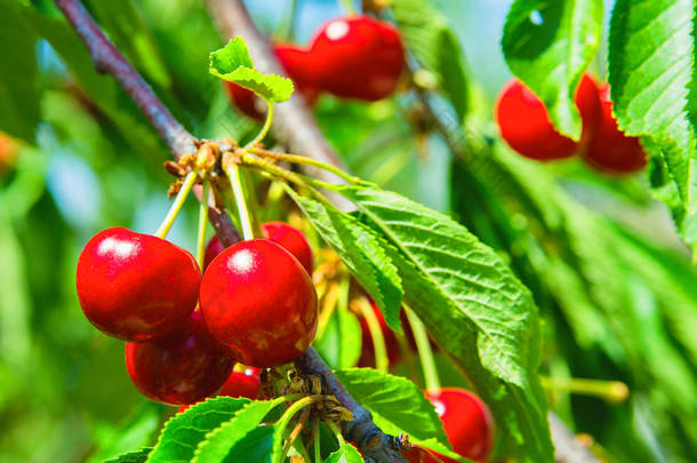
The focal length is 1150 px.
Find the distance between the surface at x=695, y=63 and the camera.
The distance between the lens and the surface at x=695, y=63 is 223 mm.
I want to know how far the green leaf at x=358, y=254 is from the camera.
The distance between the lens and the green leaf at x=358, y=254 is 228 mm.
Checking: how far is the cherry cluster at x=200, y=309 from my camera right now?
From where the picture was taken, the cherry cluster at x=200, y=309 is about 221 mm away.
